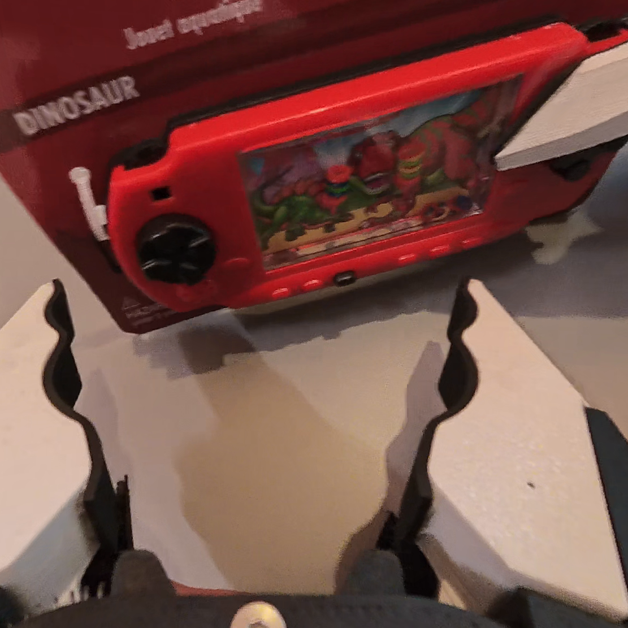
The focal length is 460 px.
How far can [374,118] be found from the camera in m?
0.114

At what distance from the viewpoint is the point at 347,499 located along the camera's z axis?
0.154m

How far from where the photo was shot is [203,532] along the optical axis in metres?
0.149

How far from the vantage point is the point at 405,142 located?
4.79 inches

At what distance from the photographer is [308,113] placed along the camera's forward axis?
0.107 metres

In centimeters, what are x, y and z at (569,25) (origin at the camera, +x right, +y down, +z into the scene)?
(5.9, -6.9, 11.7)

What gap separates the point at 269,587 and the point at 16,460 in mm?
103

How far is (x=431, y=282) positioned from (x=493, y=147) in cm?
6.8

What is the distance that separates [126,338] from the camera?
182mm

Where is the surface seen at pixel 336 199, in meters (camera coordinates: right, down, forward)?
(0.005, -0.032, 0.128)

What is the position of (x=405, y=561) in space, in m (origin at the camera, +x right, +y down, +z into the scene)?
(0.026, 0.076, 0.143)

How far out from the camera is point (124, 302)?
0.151 meters

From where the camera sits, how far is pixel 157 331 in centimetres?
18.3

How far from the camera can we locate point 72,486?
0.212 feet
